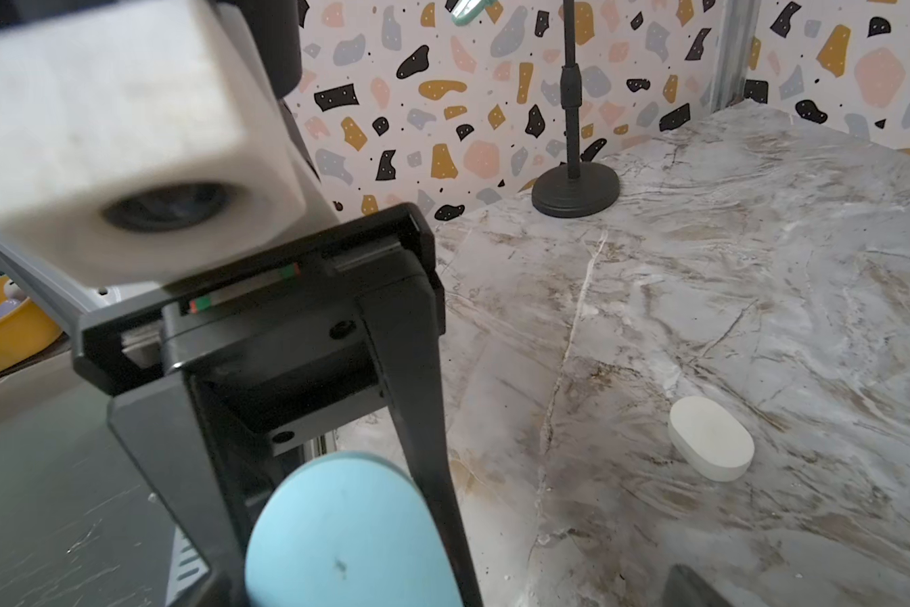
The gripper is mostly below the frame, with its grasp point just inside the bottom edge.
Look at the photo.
range to the light blue charging case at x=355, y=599 from gripper tips ... 1.9 centimeters.
